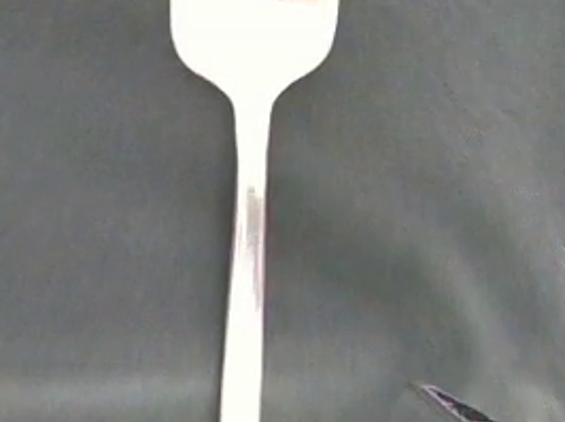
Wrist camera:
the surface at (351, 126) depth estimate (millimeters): 146
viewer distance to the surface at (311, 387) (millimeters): 163
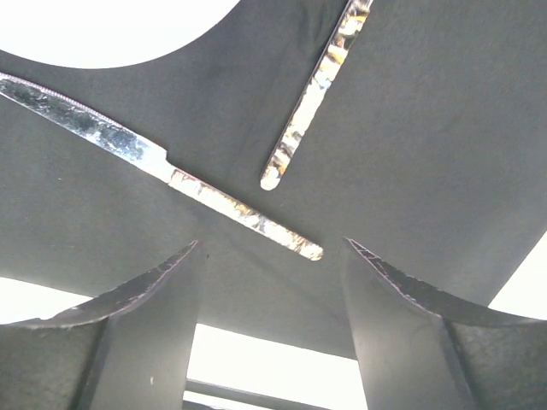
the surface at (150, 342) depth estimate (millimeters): 86
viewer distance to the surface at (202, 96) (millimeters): 190
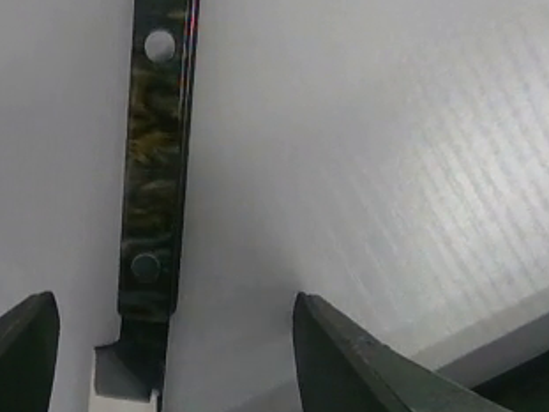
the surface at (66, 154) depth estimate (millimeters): 147
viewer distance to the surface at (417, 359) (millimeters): 150
